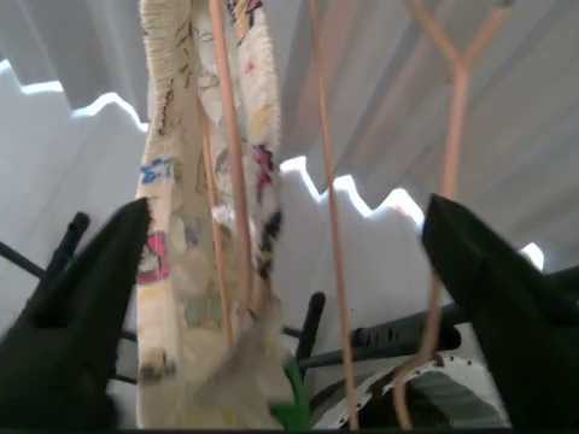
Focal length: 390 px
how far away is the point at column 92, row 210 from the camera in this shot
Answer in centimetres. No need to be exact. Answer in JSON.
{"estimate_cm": 108}
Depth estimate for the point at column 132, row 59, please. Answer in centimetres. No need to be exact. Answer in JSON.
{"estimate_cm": 105}
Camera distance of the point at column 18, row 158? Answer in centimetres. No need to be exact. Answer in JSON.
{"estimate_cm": 109}
